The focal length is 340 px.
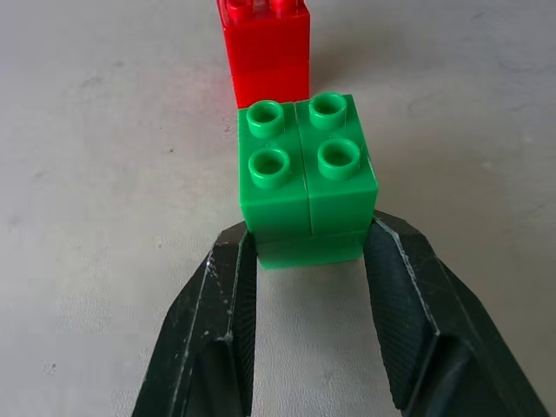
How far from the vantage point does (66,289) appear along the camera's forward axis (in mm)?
104

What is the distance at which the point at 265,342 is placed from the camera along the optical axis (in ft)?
0.290

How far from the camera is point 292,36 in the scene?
12.6 cm

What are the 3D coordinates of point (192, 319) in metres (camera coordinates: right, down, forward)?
(-0.016, 0.021, 0.066)

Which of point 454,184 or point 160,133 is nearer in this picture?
point 454,184

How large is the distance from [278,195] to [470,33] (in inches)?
5.85

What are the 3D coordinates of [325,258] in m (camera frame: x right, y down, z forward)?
(0.013, 0.013, 0.091)

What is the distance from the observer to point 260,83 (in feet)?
0.456

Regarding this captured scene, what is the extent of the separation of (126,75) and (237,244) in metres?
0.126

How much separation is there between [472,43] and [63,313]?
198 mm

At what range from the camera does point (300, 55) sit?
0.432 feet

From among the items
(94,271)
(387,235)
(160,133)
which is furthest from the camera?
(160,133)

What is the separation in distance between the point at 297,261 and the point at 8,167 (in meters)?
0.125

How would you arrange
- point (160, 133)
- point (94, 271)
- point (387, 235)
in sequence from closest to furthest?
point (387, 235) < point (94, 271) < point (160, 133)

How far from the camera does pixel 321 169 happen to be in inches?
3.21

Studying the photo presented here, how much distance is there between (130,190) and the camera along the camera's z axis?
12.4 centimetres

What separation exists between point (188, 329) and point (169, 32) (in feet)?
0.565

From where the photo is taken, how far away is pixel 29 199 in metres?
0.125

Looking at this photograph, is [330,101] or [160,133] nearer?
[330,101]

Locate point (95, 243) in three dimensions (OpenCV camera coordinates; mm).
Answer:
(-60, 11, 113)

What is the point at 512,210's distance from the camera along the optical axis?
0.351ft

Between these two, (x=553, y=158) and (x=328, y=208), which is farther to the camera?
(x=553, y=158)
